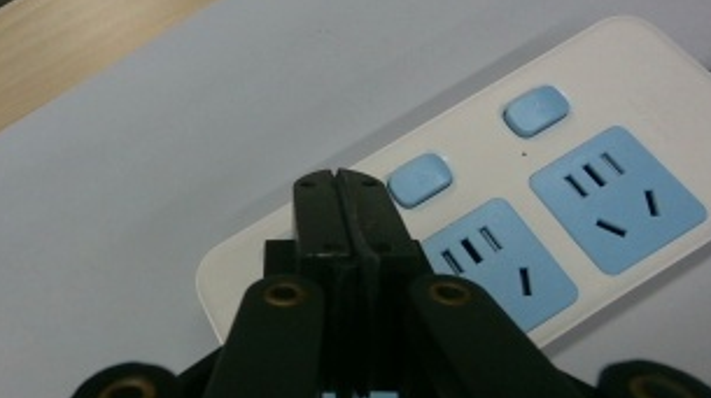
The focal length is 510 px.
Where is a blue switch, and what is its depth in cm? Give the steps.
Pixel: (420, 180)
Endpoints: (409, 161), (429, 197)
Span in the image = √((429 - 409)² + (197 - 161)²) = 41 px
Real span ≈ 1.2 cm
Distance = focal length × real span / span in the image = 510 × 1.2 / 41 = 14.9 cm
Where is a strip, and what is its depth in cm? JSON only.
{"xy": [686, 117], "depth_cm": 14.6}
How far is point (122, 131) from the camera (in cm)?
21.1
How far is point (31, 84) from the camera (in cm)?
25.7
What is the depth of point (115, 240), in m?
0.19
